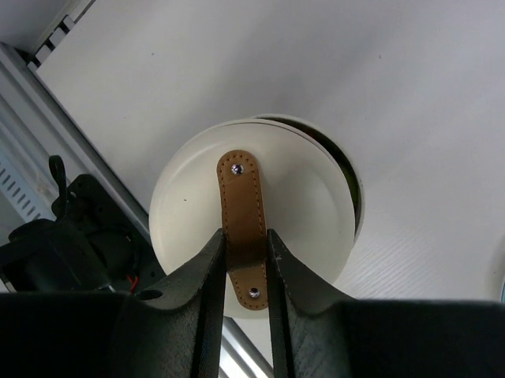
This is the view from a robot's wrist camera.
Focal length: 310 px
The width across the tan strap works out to 19 millimeters.
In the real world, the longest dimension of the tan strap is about 79 millimeters.
